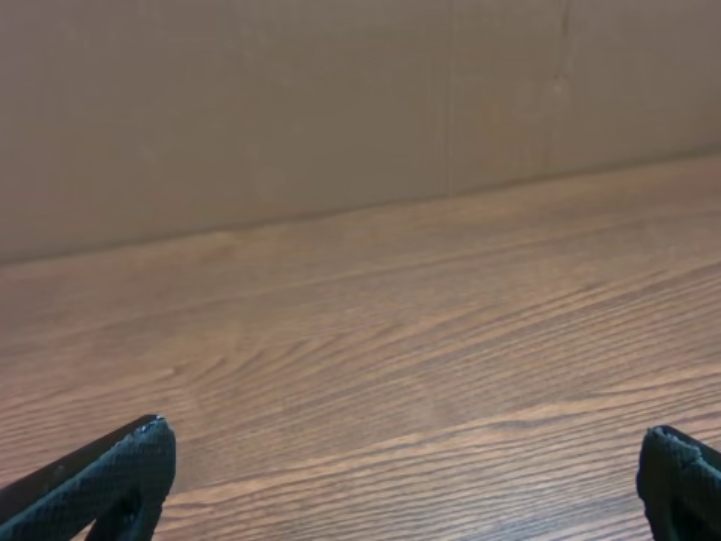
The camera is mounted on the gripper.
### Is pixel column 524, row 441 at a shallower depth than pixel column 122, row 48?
Yep.

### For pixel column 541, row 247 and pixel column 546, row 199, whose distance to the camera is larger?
pixel column 546, row 199

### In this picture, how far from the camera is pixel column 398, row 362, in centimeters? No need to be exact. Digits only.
37

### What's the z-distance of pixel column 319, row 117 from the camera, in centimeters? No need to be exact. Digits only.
57

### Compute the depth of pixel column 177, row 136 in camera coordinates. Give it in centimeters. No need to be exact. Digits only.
56

